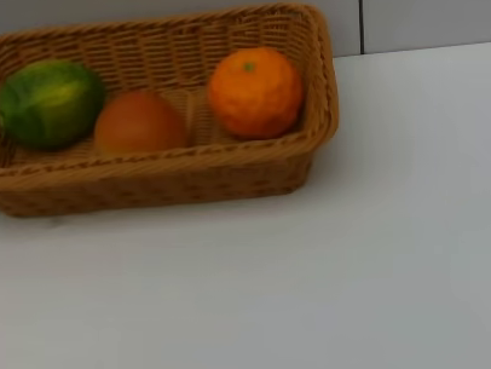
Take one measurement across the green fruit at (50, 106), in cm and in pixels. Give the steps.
True size ≈ 7.1 cm
Endpoints: (50, 59), (50, 149)
Apparent size = 149 - 59 = 90 px
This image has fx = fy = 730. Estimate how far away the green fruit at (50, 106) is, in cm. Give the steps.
Depth = focal length · true size / apparent size = 730 · 7.1 / 90 = 57.6 cm
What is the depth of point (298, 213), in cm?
55.9
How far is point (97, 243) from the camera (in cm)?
55.3
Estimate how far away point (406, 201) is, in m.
0.559
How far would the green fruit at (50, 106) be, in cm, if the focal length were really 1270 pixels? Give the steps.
Depth = focal length · true size / apparent size = 1270 · 7.1 / 90 = 100.2 cm
